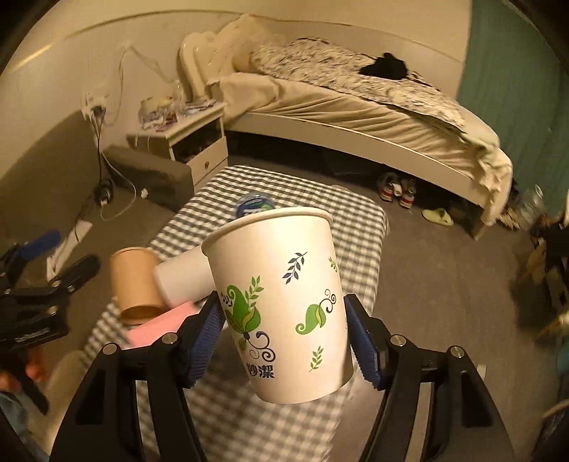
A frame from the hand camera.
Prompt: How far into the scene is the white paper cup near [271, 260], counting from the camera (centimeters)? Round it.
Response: 8

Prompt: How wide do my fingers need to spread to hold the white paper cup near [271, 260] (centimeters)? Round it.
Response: 5

